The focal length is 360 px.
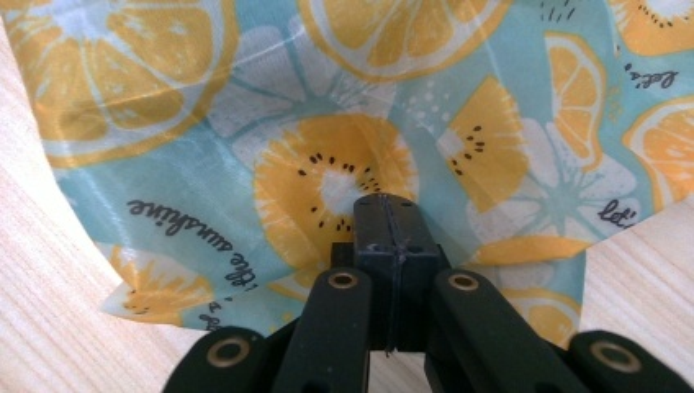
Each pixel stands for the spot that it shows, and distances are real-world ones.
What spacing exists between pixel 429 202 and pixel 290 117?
0.05 metres

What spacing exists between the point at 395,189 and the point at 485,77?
0.04 metres

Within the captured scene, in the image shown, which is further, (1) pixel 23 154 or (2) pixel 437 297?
(1) pixel 23 154

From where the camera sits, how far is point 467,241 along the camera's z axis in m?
0.12

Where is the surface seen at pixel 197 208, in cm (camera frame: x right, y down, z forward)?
(-3.9, 0.3, 9.3)

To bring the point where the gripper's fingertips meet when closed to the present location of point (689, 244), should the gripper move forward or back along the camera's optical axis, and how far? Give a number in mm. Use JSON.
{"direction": "forward", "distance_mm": 23}

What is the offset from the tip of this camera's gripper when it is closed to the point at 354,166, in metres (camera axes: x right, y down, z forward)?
(-0.006, -0.016, 0.002)

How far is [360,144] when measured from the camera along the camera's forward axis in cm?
11.3

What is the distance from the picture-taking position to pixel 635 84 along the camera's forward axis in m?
0.11

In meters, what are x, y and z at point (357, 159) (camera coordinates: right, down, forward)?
(0.004, -0.012, 0.114)

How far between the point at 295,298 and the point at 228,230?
0.03 m

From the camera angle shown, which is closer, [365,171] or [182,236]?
[182,236]

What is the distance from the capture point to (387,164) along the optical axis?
117 millimetres

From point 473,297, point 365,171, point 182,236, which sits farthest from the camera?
point 365,171

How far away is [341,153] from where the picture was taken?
111mm

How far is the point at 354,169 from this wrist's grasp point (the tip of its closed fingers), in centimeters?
1.7

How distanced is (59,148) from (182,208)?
3.3 cm

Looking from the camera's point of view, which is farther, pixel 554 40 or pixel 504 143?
pixel 504 143

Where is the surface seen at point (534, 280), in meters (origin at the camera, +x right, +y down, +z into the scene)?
(0.063, 0.028, 0.119)

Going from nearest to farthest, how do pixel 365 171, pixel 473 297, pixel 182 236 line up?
pixel 473 297 → pixel 182 236 → pixel 365 171

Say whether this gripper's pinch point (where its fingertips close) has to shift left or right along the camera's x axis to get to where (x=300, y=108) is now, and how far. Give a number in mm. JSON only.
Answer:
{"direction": "left", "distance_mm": 22}

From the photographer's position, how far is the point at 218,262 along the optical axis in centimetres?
9.5

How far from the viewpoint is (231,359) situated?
5.6 centimetres

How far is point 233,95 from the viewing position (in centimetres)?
9.6

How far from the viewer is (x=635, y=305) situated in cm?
13.3

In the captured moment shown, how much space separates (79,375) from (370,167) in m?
0.12

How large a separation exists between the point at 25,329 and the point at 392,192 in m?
0.13
